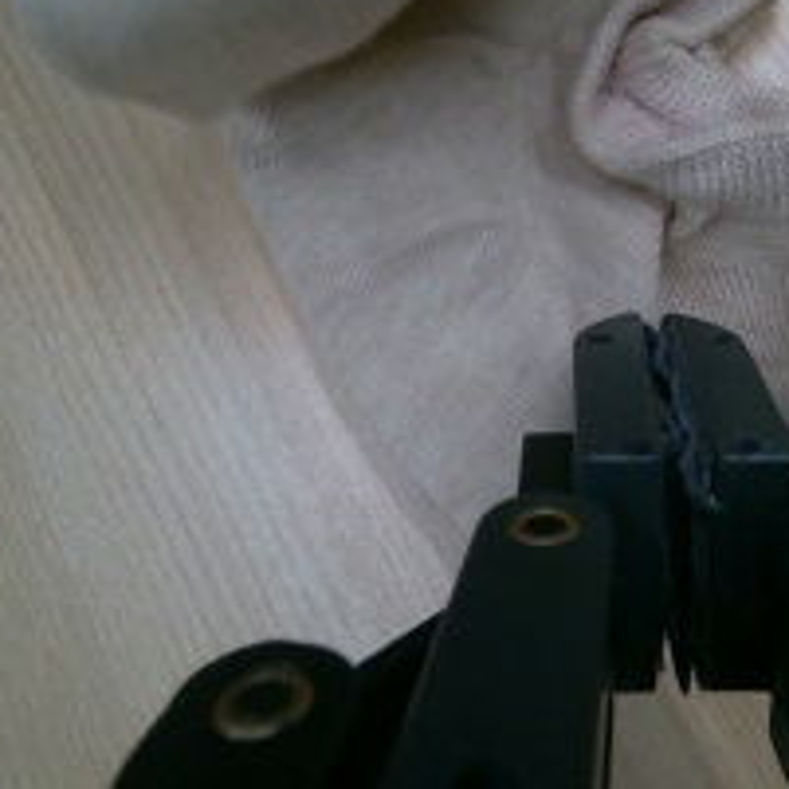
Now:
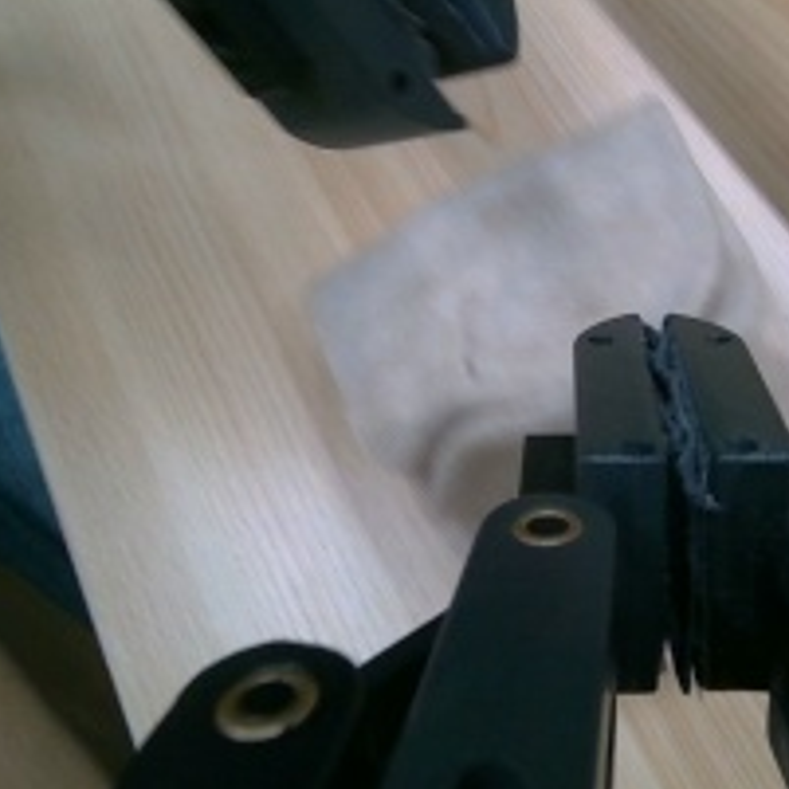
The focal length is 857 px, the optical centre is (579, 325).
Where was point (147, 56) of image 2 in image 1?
out of view
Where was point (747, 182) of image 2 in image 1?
out of view
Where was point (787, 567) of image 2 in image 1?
on the gripper
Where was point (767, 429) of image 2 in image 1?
on the gripper
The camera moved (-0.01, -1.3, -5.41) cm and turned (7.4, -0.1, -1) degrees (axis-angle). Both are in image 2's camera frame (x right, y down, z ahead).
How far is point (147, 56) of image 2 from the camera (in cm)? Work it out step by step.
Match in image 1: out of view, so can't triangulate
Depth by eye ≈ 23.0 cm
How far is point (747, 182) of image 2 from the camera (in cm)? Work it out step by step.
Match in image 1: out of view, so can't triangulate
Depth by eye ≈ 19.7 cm
